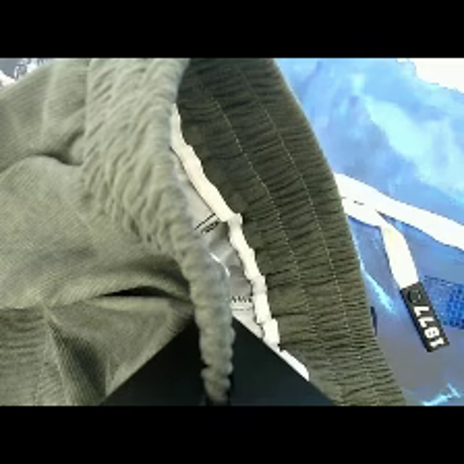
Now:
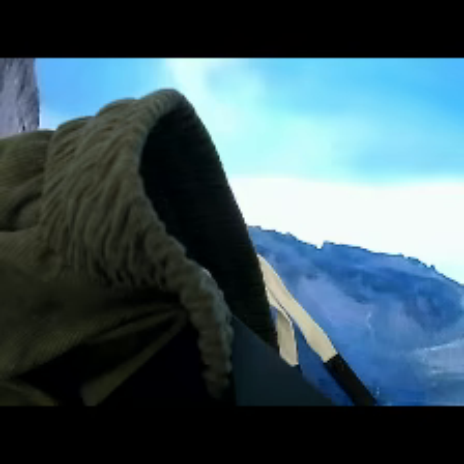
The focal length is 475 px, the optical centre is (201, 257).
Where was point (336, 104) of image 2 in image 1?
out of view
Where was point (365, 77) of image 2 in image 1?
out of view
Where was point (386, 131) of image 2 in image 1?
out of view
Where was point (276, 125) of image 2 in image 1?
out of view
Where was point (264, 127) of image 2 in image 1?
out of view
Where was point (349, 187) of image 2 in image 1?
out of view
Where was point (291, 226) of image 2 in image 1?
out of view
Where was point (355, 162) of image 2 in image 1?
out of view
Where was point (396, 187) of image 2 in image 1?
out of view
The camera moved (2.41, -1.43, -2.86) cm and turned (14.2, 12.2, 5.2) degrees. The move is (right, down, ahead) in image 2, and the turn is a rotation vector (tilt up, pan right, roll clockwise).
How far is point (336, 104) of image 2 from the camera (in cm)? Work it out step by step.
Same point in image 1: out of view, so can't triangulate
Estimated depth ≈ 38.6 cm
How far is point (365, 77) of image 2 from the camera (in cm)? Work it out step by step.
Same point in image 1: out of view, so can't triangulate
Estimated depth ≈ 39.0 cm
